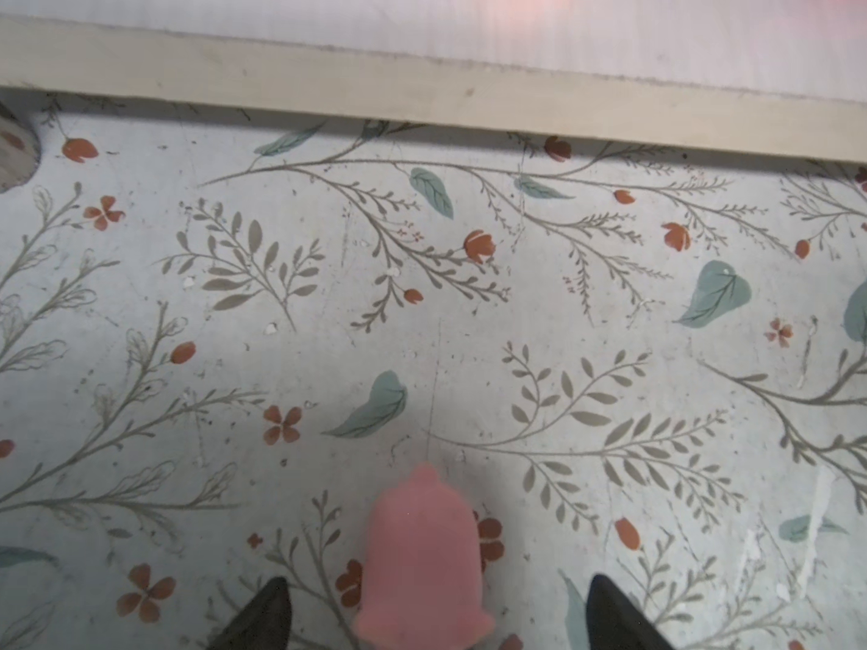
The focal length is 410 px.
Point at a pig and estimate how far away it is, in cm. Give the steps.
Location: (425, 570)
Endpoints: (362, 584), (481, 565)
Apparent size = sqrt((481 - 362)^2 + (584 - 565)^2) = 121 px
Real size ≈ 3.0 cm
Depth = focal length * real size / apparent size = 410 * 3.0 / 121 = 10.2 cm
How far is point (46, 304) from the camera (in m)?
0.130
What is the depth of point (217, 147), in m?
0.149
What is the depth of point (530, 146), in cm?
16.2
